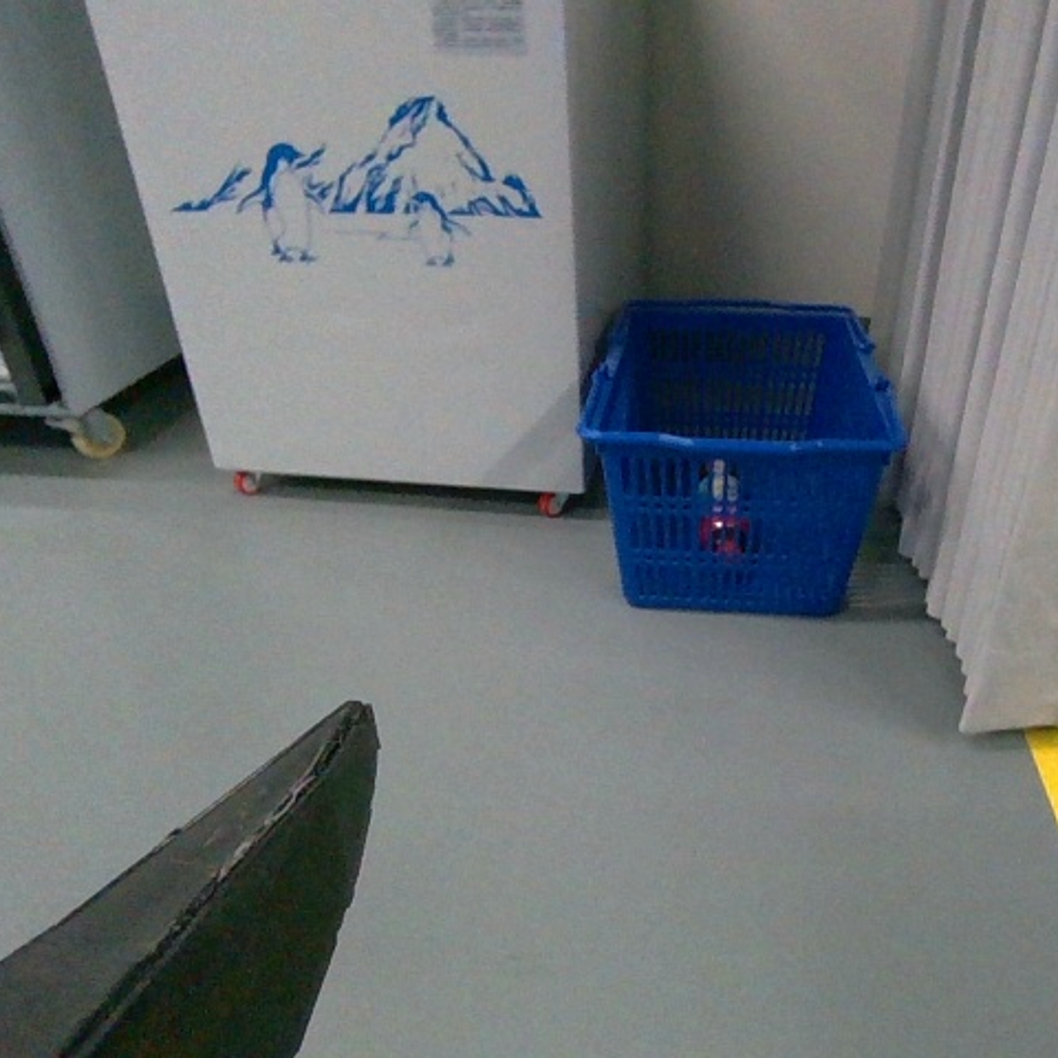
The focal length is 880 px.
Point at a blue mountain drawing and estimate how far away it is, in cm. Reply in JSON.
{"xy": [424, 177], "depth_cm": 93.4}
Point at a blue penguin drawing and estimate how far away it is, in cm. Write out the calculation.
Position in the image: (283, 197)
Endpoints: (276, 256), (283, 144)
Size in pixels = √((283 - 276)² + (256 - 144)²) = 112 px
Real size ≈ 12.3 cm
Distance = focal length × real size / size in pixels = 880 × 12.3 / 112 = 96.6 cm
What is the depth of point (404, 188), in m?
0.94
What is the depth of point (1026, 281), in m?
0.72
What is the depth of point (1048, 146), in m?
0.70
